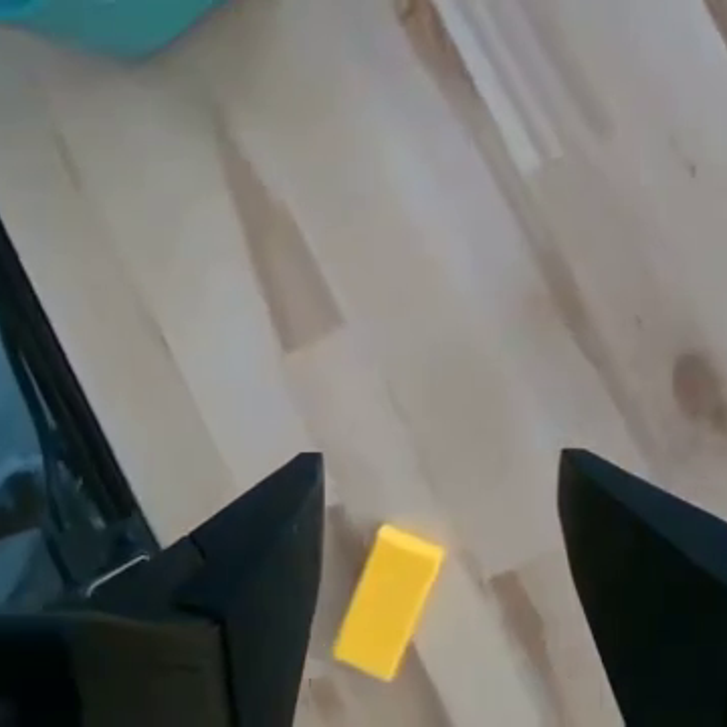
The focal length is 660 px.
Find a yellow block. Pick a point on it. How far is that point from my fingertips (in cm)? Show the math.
Where the fingertips would meet: at (449, 476), depth ≈ 10.9 cm
Yellow block: at (402, 564), depth ≈ 27.7 cm
Forward = object depth - fingertip depth = 27.7 - 10.9 = 16.8 cm
Right of the fingertips ≈ -0.3 cm
Down from the fingertips ≈ 6.6 cm
Distance = √(forward² + right² + down²) = √(16.8² + (-0.3)² + 6.6²) = 18.1 cm
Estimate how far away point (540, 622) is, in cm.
28.1
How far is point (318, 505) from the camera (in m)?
0.095
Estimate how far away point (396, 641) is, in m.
0.280
